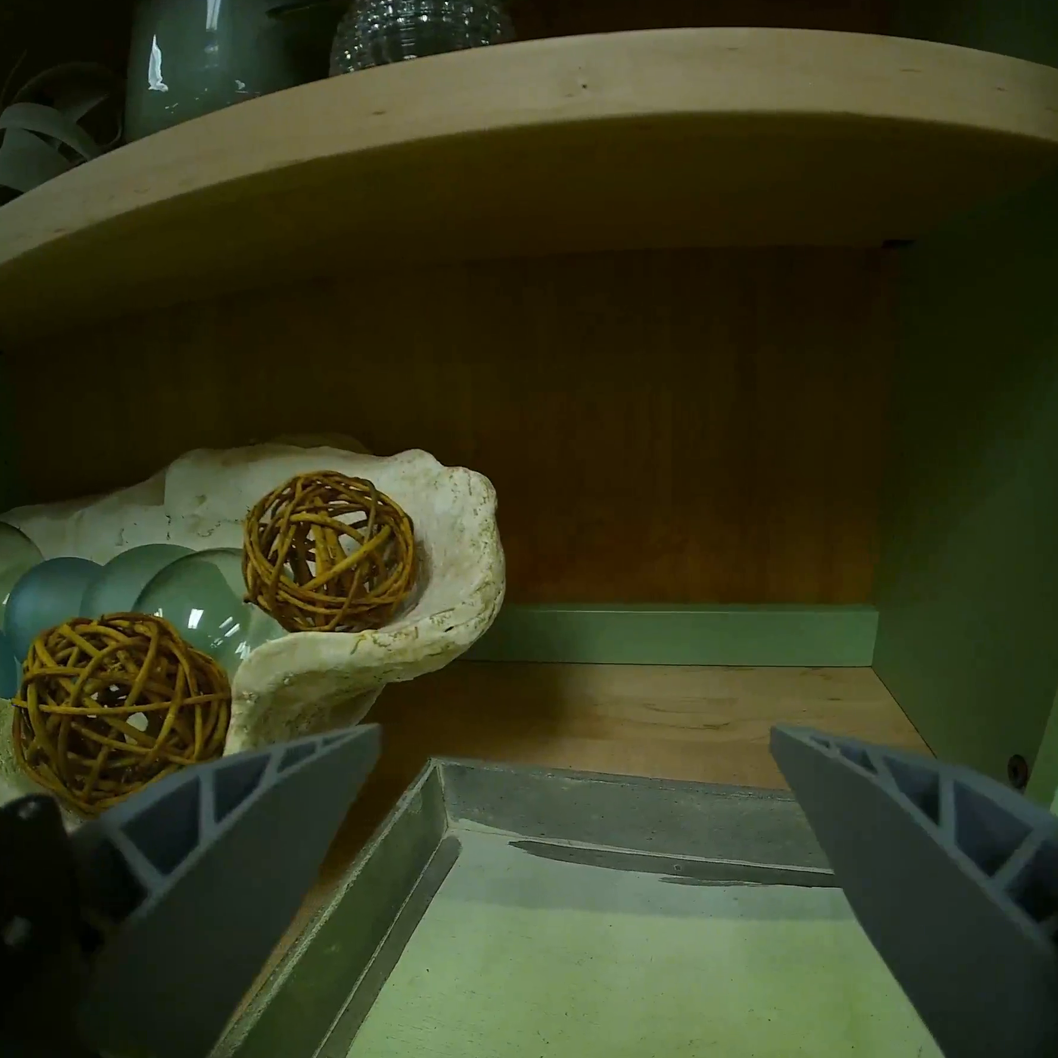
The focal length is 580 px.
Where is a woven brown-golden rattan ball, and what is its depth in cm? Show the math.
Location: (328, 564)
Opposite edges: (244, 550), (416, 552)
Size in pixels = sqrt((416 - 244)^2 + (552 - 550)^2) = 172 px
Real size: about 7.3 cm
Depth = focal length * real size / size in pixels = 580 * 7.3 / 172 = 24.6 cm
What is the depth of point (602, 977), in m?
0.24
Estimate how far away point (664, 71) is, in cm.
16.0
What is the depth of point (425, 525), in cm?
29.1
